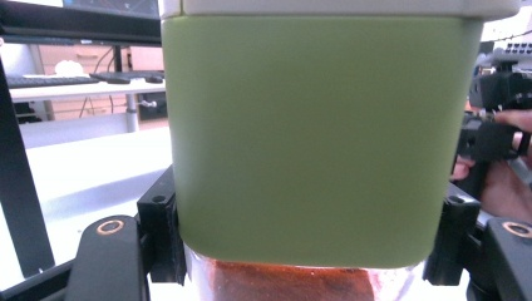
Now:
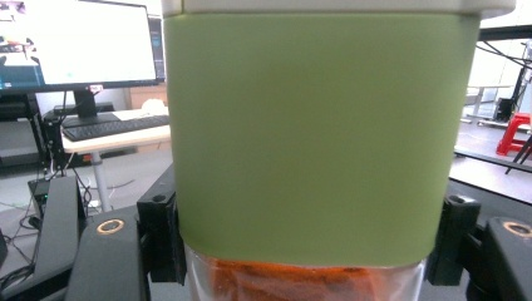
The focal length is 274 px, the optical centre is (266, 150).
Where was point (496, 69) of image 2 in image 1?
hidden
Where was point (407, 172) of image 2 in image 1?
moved
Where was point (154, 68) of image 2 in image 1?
hidden
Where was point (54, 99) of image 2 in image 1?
out of view
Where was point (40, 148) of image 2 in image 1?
out of view
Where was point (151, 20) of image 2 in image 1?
out of view
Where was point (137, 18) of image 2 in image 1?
out of view
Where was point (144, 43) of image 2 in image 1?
out of view
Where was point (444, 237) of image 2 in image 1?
on the gripper
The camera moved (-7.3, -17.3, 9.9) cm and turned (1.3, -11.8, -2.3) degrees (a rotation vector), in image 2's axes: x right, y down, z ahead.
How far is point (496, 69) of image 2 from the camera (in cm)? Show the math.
In image 1: hidden, so can't triangulate
Depth ~ 442.5 cm
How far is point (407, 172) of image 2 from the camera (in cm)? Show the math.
In image 1: it moved, so can't triangulate
Depth ~ 5.3 cm
